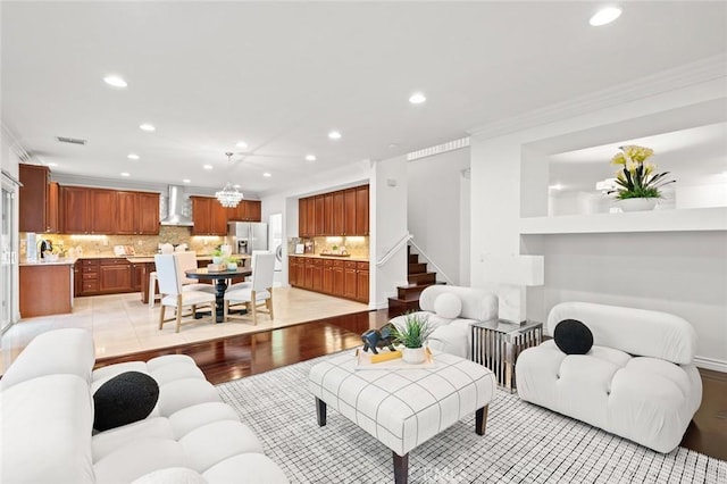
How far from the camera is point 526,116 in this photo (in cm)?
385

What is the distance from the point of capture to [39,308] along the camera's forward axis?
5.54 meters

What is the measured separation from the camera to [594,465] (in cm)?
196

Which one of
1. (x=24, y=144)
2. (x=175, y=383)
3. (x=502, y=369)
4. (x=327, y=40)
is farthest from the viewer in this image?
(x=24, y=144)

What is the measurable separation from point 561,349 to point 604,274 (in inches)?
72.3

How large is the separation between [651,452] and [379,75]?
3.33 m

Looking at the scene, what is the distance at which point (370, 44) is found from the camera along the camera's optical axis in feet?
8.32

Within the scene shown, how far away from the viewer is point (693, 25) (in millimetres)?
2330

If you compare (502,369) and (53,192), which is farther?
(53,192)

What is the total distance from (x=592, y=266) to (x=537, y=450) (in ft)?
8.89

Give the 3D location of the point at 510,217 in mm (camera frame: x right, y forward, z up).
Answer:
(1783, 4117, 296)

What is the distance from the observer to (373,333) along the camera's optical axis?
2.46 m

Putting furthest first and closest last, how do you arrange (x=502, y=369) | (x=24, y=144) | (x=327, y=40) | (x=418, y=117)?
1. (x=24, y=144)
2. (x=418, y=117)
3. (x=502, y=369)
4. (x=327, y=40)

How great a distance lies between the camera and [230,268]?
5621 mm

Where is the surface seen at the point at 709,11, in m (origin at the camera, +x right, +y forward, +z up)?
(2.24, 2.20, 1.49)

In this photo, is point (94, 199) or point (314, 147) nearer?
point (314, 147)

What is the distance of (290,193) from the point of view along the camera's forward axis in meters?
8.96

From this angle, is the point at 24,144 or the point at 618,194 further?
the point at 24,144

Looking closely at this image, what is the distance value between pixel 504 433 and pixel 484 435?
15cm

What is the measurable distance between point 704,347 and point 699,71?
2.55 m

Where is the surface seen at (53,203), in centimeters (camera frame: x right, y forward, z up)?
(-614, 673, 75)

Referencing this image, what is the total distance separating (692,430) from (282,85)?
13.7ft

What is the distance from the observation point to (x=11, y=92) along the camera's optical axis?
3.30 m
